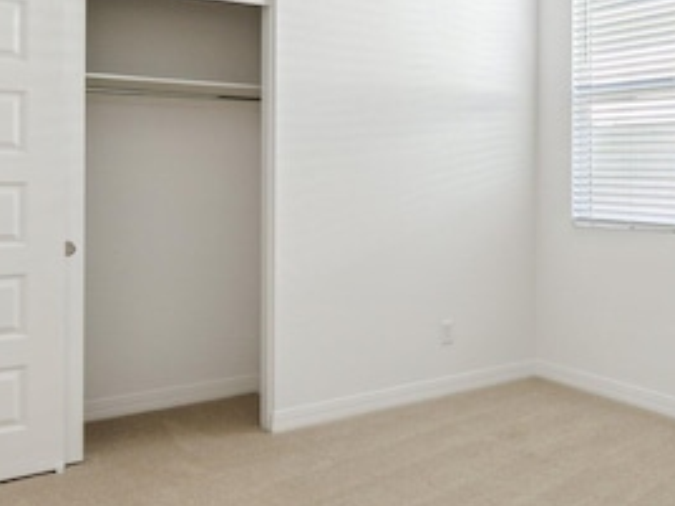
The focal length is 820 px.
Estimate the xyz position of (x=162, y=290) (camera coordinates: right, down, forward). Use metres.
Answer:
(-0.86, 0.18, 4.54)

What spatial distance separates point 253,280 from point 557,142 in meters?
1.89

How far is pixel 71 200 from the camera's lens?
3.70 m

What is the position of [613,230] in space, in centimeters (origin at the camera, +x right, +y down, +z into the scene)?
(147, -12, 423)

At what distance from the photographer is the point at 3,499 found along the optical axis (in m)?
3.47

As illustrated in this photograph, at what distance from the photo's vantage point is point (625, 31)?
13.3 ft

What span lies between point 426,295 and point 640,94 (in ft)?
5.14

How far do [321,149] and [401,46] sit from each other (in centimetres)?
71

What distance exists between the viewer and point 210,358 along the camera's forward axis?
472 centimetres

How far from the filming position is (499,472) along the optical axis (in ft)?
11.2

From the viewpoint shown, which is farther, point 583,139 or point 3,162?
point 583,139

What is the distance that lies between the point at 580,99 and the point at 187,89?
2076mm

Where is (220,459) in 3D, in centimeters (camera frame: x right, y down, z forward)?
(-46, 86, 377)

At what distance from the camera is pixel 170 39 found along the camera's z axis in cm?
440

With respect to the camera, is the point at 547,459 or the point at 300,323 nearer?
the point at 547,459

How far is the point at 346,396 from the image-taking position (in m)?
4.28

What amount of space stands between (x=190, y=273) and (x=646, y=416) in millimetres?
2466

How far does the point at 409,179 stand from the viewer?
435cm

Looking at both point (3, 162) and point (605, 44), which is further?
point (605, 44)

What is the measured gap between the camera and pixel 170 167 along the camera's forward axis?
4463 millimetres

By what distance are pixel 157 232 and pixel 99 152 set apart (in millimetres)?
497
